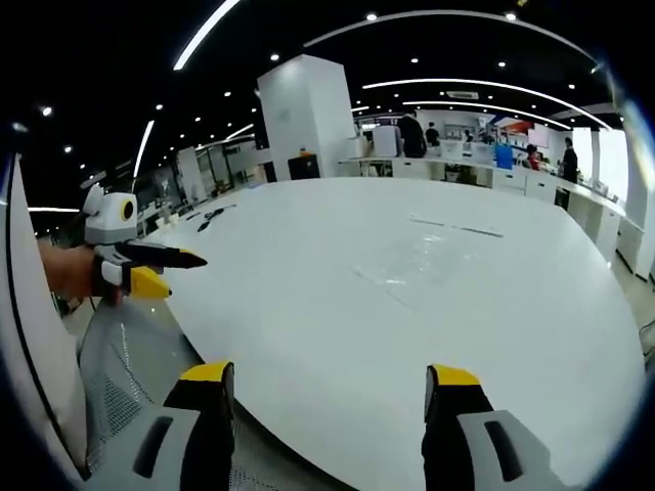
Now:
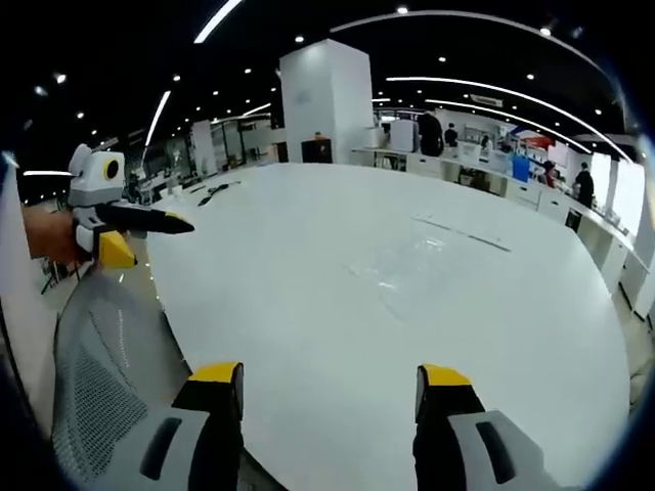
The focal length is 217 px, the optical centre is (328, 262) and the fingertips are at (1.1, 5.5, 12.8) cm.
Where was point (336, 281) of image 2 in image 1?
[345, 285]
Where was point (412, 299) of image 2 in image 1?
[418, 291]
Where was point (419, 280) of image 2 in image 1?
[421, 274]
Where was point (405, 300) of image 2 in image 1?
[411, 294]
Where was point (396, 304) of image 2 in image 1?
[403, 299]
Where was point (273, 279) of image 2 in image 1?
[286, 291]
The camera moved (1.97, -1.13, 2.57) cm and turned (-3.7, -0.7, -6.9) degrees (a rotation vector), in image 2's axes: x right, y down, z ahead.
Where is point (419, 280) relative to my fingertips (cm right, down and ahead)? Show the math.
In image 1: (421, 274)
Lens distortion: small
Without the rotation = (421, 274) rotated by (3.7, 0.7, 6.9) degrees = (423, 271)
Disparity in y = 271 - 280 = -9 px, too small to triangulate
Depth by eye: about 33.4 cm
Right of the camera: about 14.9 cm
Down from the camera: about 3.1 cm
From the fingertips = (right, down, depth) - fingertips = (14.9, 3.1, 33.4) - (1.1, 5.5, 12.8) = (13.8, -2.4, 20.6) cm
Would the fingertips close on that exact spot? no
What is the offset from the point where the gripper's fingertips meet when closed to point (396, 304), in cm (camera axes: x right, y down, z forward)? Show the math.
In image 1: (403, 299)
Lens distortion: too large to triangulate
Depth by eye: about 29.5 cm
Right of the camera: about 9.7 cm
Down from the camera: about 6.0 cm
From the fingertips = (right, down, depth) - fingertips = (9.7, 6.0, 29.5) - (1.1, 5.5, 12.8) = (8.6, 0.5, 16.7) cm
Would the fingertips close on that exact spot? no
